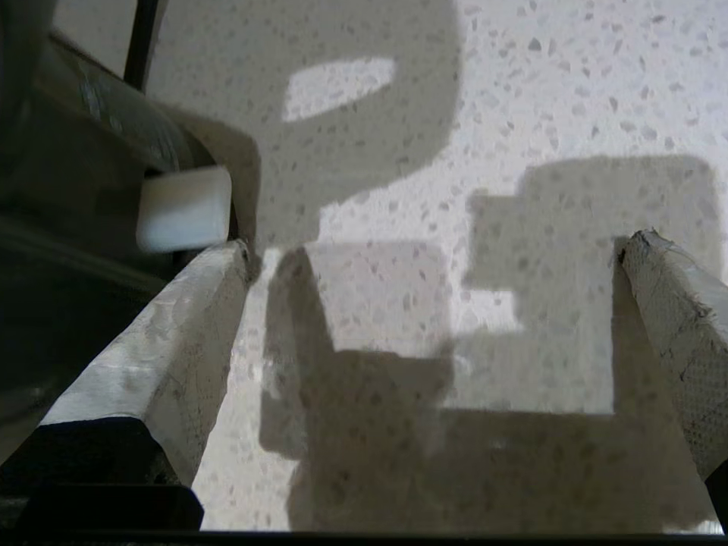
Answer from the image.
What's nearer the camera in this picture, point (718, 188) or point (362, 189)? point (718, 188)
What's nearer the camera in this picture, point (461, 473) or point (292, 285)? point (461, 473)
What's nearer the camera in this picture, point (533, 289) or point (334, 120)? point (533, 289)
